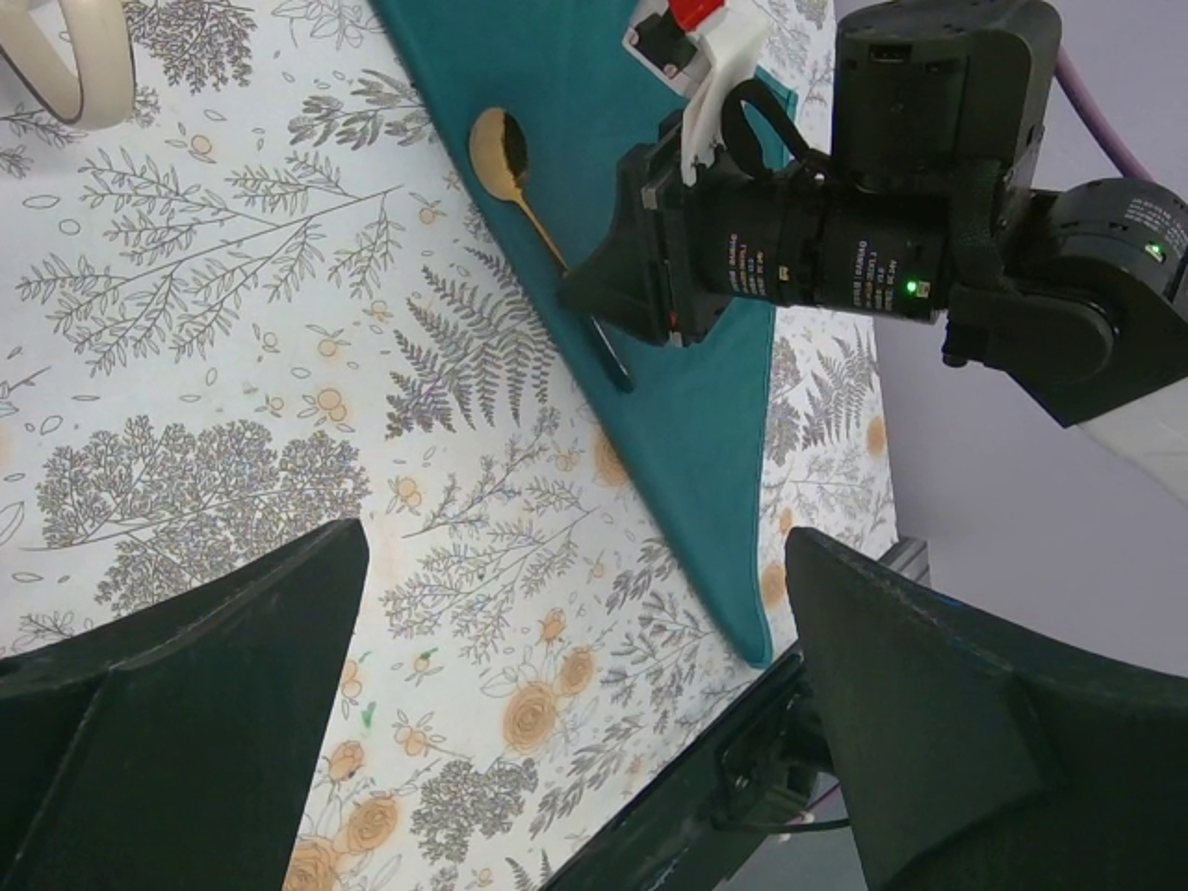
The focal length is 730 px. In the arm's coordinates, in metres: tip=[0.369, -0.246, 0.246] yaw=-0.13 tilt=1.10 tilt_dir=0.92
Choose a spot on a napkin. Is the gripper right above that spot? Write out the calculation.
Napkin: at (546, 60)
Spot straight below the gripper: (214, 496)
Gap right in the picture: about 0.170 m
Gap up in the picture: about 0.245 m
Picture right, in the arm's axes = (cos(yaw), sin(yaw)) = (cos(-0.13), sin(-0.13)) = (0.992, -0.130)
Picture up, in the arm's axes = (-sin(yaw), cos(yaw)) = (0.130, 0.992)
Move = gap right * picture right + gap up * picture up = 0.170 * (0.992, -0.130) + 0.245 * (0.130, 0.992) = (0.200, 0.221) m
Target = tip + move = (0.369, -0.246) + (0.200, 0.221) = (0.569, -0.025) m
Distance to move = sqrt(0.200^2 + 0.221^2) = 0.298 m
Lined up (within 0.02 m)? 0.298 >= 0.02, so no
